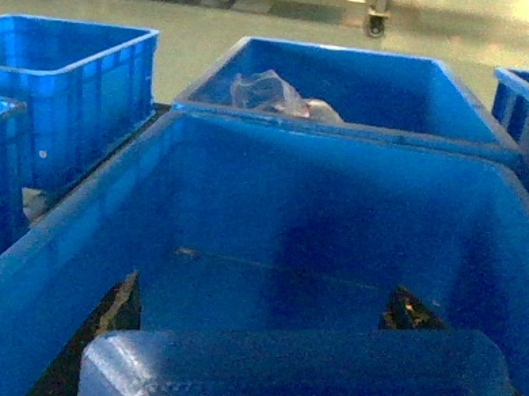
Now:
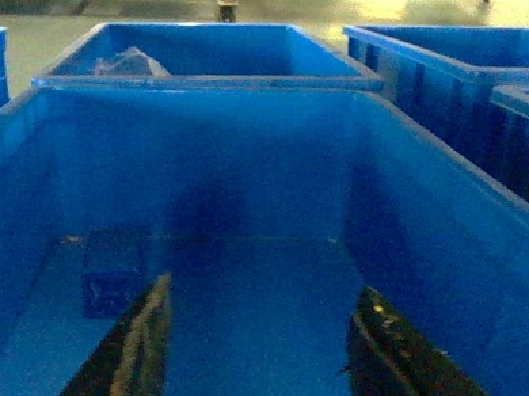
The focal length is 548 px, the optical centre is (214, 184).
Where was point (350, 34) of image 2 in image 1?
[501, 79]
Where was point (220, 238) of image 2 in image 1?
[322, 277]
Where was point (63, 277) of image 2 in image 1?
[171, 288]
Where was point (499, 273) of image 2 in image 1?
out of view
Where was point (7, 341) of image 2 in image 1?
hidden
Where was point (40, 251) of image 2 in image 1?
[155, 261]
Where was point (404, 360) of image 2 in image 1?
on the gripper
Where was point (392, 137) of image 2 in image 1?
[513, 223]
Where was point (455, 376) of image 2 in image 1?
on the gripper
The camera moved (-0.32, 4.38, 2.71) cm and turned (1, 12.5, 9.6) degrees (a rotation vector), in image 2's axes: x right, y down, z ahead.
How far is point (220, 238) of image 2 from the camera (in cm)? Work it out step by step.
Same point in image 1: (322, 277)
Lens distortion: small
With the camera's turn undone = (322, 277) rotated by (-1, -12.5, -9.6) degrees = (216, 276)
Parallax in y = 276 − 238 = 38 px
Pixels from centre = 276 − 184 = 92 px
Depth = (focal length × move down − pixels from centre × move ahead) / parallax = (548 × 4.38 − 92 × 2.71) / 38 = (2400.24 − 249.32) / 38 = 2150.92 / 38 = 56.6 cm
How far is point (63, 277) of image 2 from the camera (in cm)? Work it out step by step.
Same point in image 1: (171, 288)
Lens distortion: small
With the camera's turn undone = (171, 288) rotated by (-1, -12.5, -9.6) degrees = (67, 318)
Parallax in y = 318 − 277 = 41 px
Pixels from centre = 318 − 184 = 134 px
Depth = (focal length × move down − pixels from centre × move ahead) / parallax = (548 × 4.38 − 134 × 2.71) / 41 = (2400.24 − 363.14) / 41 = 2037.1 / 41 = 49.7 cm
